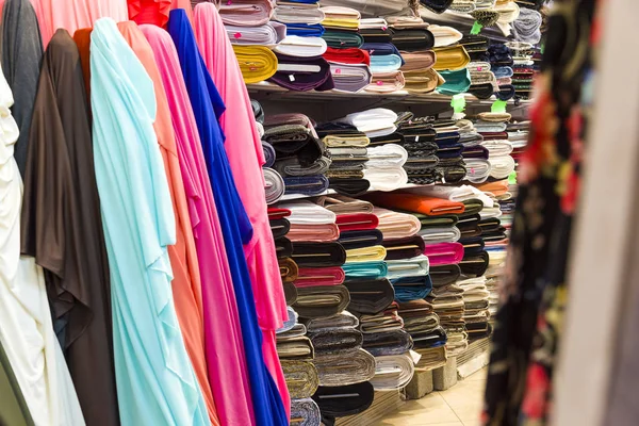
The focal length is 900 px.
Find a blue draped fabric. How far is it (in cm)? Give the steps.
Pixel: (228, 214)
Edges: (183, 10), (269, 425)
Span in the image = √((269 - 183)² + (425 - 10)²) = 424 px
Real span ≈ 123.3 cm
Distance = focal length · real span / span in the image = 900 · 123.3 / 424 = 261.7 cm
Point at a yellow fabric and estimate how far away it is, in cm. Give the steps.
Pixel: (256, 63)
Edges: (233, 48), (274, 74)
Span in the image = √((274 - 233)² + (74 - 48)²) = 49 px
Real span ≈ 16.5 cm
Distance = focal length · real span / span in the image = 900 · 16.5 / 49 = 303.1 cm
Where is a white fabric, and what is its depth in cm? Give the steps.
Pixel: (308, 213)
Edges: (278, 207), (336, 218)
Span in the image = √((336 - 278)² + (218 - 207)²) = 59 px
Real span ≈ 21.4 cm
Distance = focal length · real span / span in the image = 900 · 21.4 / 59 = 326.4 cm
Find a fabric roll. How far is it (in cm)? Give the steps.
Pixel: (416, 203)
Edges: (367, 197), (463, 209)
Span in the image = √((463 - 367)² + (209 - 197)²) = 97 px
Real span ≈ 41.3 cm
Distance = focal length · real span / span in the image = 900 · 41.3 / 97 = 383.2 cm
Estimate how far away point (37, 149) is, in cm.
233.3
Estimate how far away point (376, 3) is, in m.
3.809
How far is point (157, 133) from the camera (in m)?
2.445
